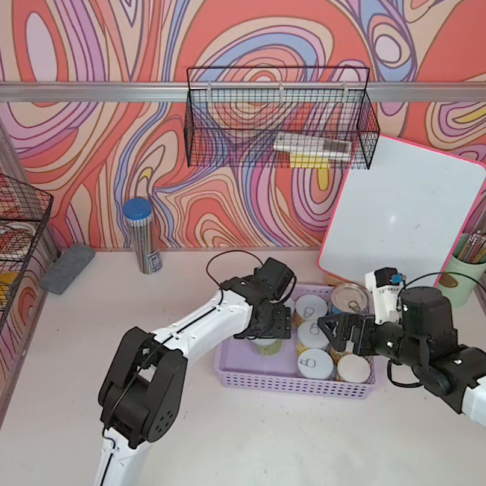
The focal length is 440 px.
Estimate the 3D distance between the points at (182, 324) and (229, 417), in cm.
38.6
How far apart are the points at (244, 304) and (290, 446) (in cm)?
36.4
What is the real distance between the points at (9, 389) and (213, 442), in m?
0.50
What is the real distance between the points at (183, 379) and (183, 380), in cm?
0.4
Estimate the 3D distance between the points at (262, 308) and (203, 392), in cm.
33.0
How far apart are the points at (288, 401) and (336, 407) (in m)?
0.10
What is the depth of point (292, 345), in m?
1.03
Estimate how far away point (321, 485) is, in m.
0.84
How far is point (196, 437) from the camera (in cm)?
90.1
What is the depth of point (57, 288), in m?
1.12
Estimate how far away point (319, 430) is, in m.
0.91
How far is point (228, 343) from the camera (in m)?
1.03
